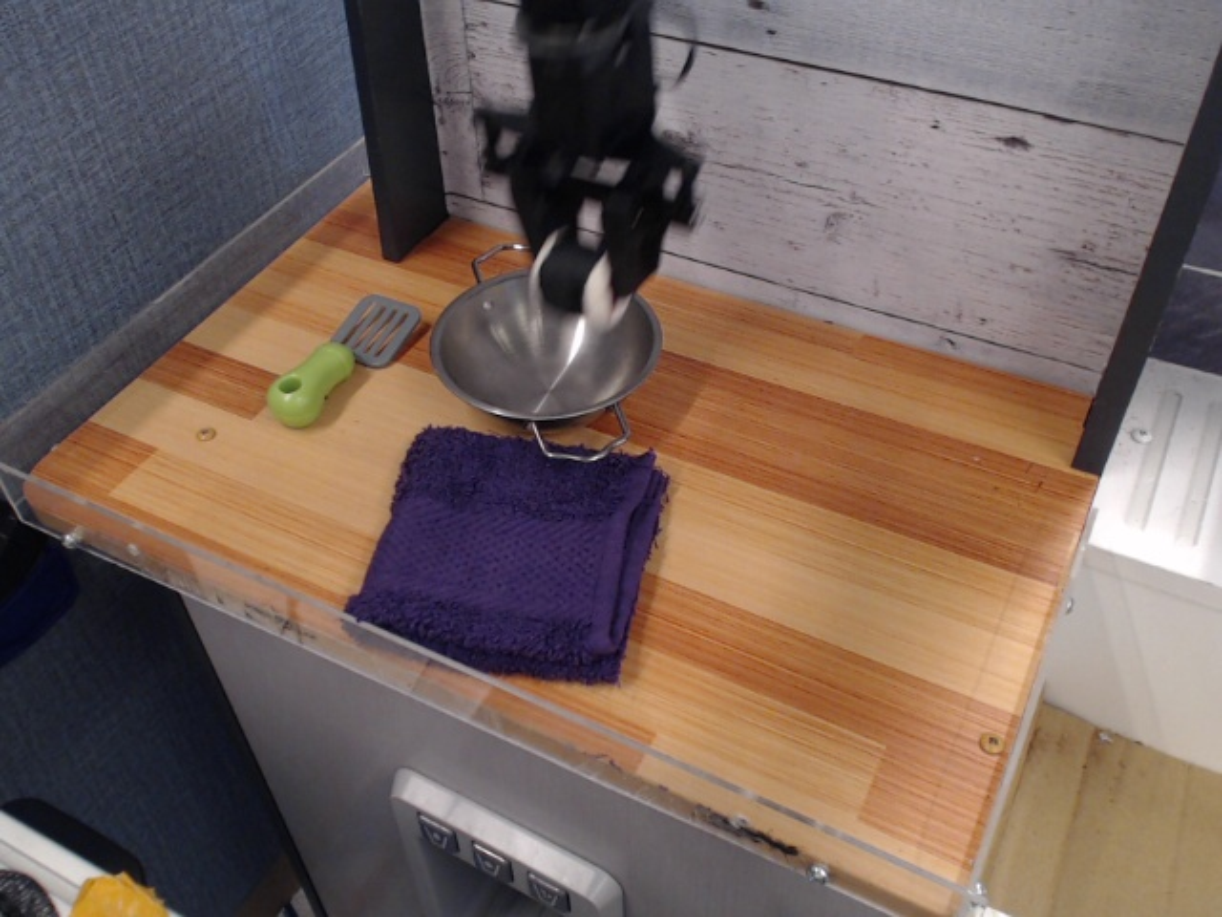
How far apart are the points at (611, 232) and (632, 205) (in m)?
0.016
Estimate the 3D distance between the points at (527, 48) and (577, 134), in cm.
3.7
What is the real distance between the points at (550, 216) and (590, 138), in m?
0.056
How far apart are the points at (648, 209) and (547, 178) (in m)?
0.048
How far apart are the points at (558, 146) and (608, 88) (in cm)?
3.0
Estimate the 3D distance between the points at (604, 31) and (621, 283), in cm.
9.9
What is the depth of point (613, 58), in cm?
42.3
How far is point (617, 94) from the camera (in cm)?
43.4
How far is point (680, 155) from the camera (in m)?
0.432
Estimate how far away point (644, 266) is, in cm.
48.0
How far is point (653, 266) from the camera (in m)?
0.482
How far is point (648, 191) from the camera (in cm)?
44.4
